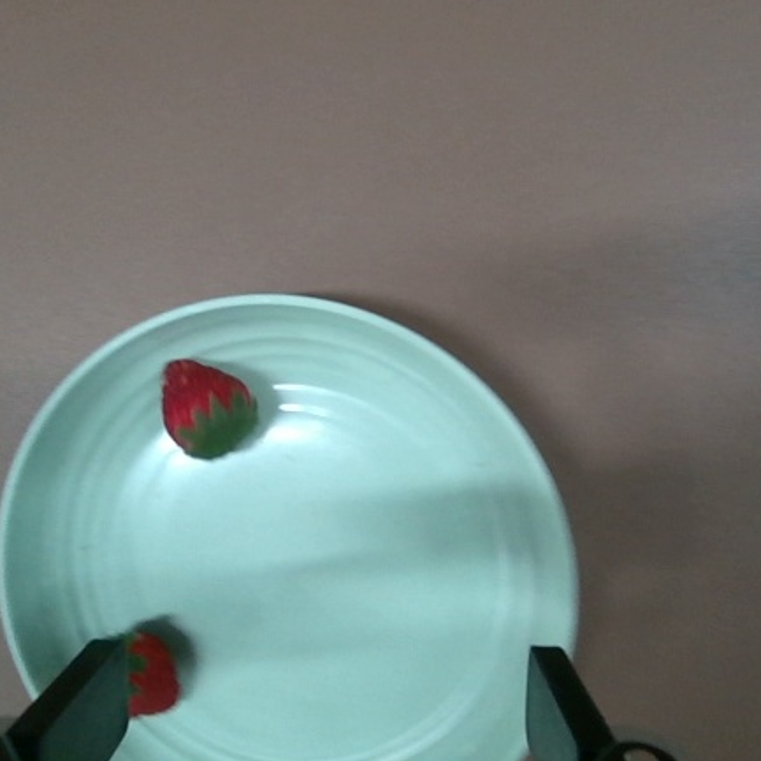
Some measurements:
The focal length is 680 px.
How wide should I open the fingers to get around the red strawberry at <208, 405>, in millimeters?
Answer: Just about 30 millimeters.
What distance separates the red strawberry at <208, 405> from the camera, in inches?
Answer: The depth is 8.5 inches.
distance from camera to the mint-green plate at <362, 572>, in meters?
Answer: The mint-green plate at <362, 572> sits about 0.246 meters away.
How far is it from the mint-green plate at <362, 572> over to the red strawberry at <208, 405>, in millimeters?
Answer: The distance is about 82 millimeters.
